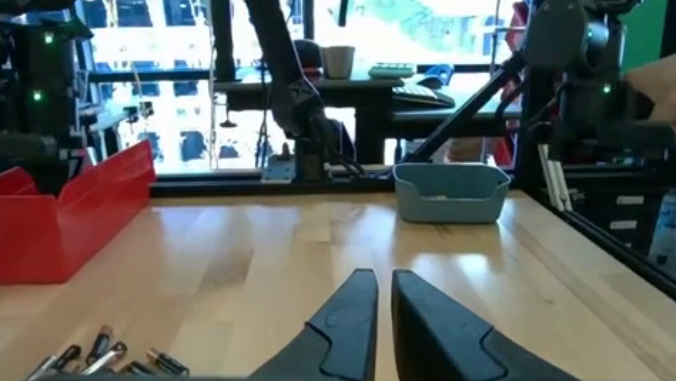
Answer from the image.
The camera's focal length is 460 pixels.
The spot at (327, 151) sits 760 millimeters from the camera.
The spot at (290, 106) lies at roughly 698 millimeters from the camera.
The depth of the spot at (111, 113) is 2335 millimeters.
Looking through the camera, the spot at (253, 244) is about 581 millimeters away.
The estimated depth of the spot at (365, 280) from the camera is 96 millimeters.
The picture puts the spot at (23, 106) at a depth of 471 millimeters.
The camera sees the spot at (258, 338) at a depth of 391 millimeters.
